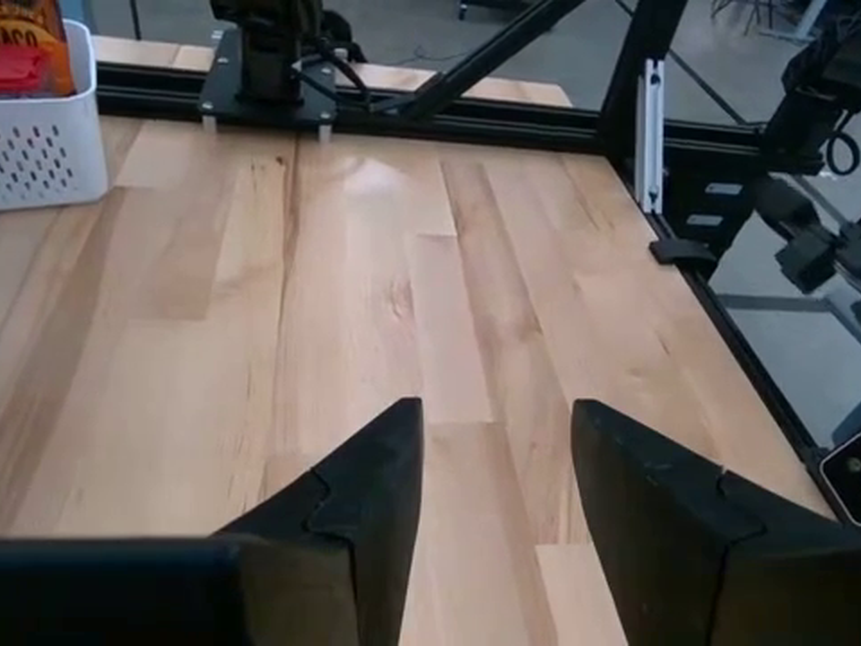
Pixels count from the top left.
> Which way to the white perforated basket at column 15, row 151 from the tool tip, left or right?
I'm going with left.
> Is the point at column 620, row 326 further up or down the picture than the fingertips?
In the picture, the point at column 620, row 326 appears further up.
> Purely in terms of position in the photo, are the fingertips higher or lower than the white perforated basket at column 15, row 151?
In the photo, the fingertips appear lower than the white perforated basket at column 15, row 151.
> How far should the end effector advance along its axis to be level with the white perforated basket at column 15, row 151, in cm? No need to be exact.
Approximately 31 cm.
